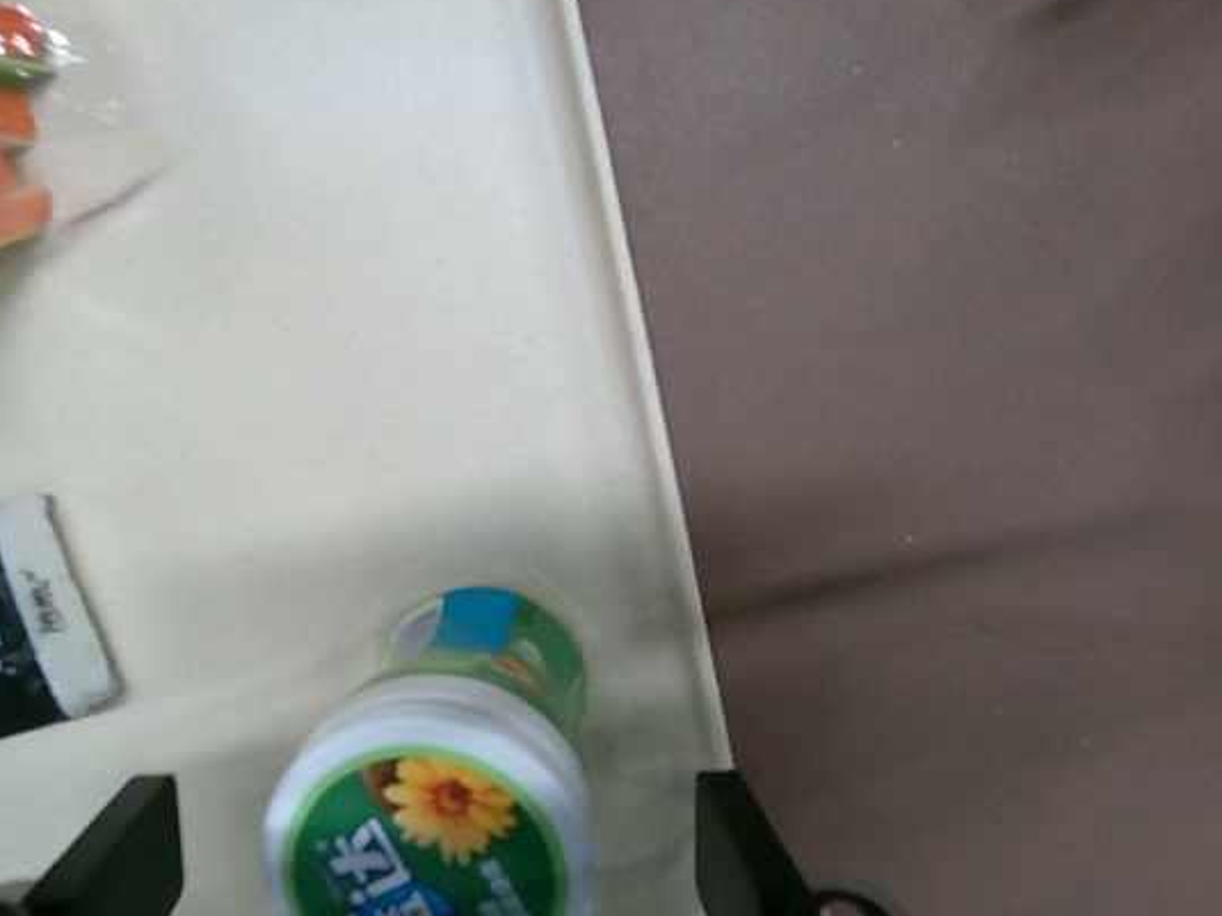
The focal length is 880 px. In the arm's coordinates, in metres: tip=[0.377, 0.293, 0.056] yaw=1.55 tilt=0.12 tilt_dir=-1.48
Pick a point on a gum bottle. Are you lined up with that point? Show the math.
Gum bottle: at (435, 857)
Where the gripper would land: (446, 781)
Offset right in the picture ≈ 0.001 m
Offset up in the picture ≈ -0.004 m
Picture right, in the arm's axes = (cos(yaw), sin(yaw)) = (cos(1.55), sin(1.55)) = (0.021, 1.000)
Picture up, in the arm's axes = (-sin(yaw), cos(yaw)) = (-1.000, 0.021)
Move = offset right · picture right + offset up · picture up = 0.001 · (0.021, 1.000) + (-0.004) · (-1.000, 0.021) = (0.004, 0.001) m
Goal = tip + move = (0.377, 0.293) + (0.004, 0.001) = (0.381, 0.294) m
Distance to move = √(0.004² + 0.001²) = 0.004 m
Lined up (within 0.02 m)? 0.004 < 0.02, so yes
